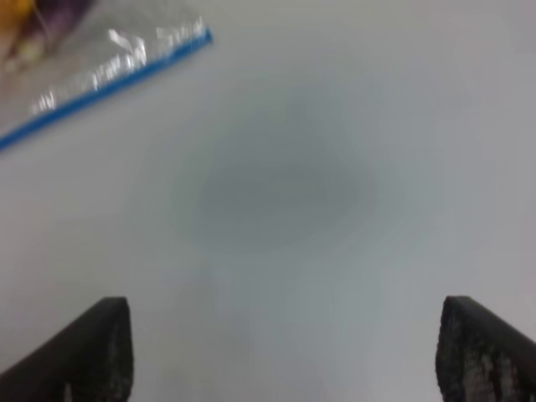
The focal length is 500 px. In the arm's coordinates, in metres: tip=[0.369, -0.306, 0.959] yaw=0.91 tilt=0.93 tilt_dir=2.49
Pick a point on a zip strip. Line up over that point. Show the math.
Zip strip: at (110, 88)
Spot straight below the gripper: below the picture
Offset right in the picture ≈ -0.148 m
Offset up in the picture ≈ 0.296 m
Picture right, in the arm's axes = (cos(yaw), sin(yaw)) = (cos(0.91), sin(0.91)) = (0.614, 0.790)
Picture up, in the arm's axes = (-sin(yaw), cos(yaw)) = (-0.790, 0.614)
Move = offset right × picture right + offset up × picture up = -0.148 × (0.614, 0.790) + 0.296 × (-0.790, 0.614) = (-0.325, 0.065) m
Goal = tip + move = (0.369, -0.306) + (-0.325, 0.065) = (0.044, -0.241) m
Length of the move = √((-0.325)² + 0.065²) = 0.331 m
Lined up already (within 0.02 m)? 0.331 ≥ 0.02, so no
